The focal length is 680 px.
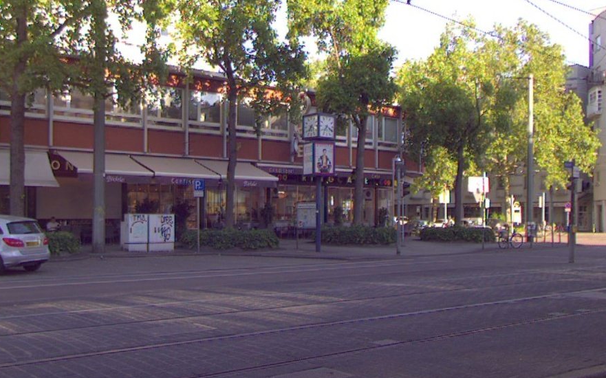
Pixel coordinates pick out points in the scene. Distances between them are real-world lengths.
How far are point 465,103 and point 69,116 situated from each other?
23.6m

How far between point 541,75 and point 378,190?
35.0 meters

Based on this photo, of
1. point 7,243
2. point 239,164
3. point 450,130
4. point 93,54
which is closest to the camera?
point 7,243

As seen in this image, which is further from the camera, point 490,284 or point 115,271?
point 115,271

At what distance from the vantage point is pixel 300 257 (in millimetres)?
23621

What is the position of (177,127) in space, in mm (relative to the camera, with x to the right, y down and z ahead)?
(-5998, -2811, 31823)

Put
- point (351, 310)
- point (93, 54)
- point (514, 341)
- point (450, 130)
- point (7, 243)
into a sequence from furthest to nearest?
point (450, 130) > point (93, 54) > point (7, 243) > point (351, 310) > point (514, 341)

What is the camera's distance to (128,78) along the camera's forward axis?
2290 cm

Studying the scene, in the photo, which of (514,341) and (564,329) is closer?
(514,341)

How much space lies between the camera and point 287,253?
82.9ft

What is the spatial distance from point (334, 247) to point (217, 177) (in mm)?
10584

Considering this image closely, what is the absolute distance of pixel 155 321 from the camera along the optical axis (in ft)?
27.7

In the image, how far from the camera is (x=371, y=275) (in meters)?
14.6

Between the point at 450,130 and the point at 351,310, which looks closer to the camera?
the point at 351,310

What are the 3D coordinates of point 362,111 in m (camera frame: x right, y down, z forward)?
(2.90, -3.70, 34.36)

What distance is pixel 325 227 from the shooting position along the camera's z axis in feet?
107

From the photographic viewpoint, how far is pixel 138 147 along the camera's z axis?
3042cm

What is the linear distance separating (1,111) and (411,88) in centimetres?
2279

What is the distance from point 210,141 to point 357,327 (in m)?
25.9

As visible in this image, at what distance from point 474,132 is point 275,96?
16.5 meters

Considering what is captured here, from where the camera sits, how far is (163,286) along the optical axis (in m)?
12.5

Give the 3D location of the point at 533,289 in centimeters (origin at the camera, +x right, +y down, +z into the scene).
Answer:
(415, 176, 1274)

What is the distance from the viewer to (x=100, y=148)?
24.8 metres
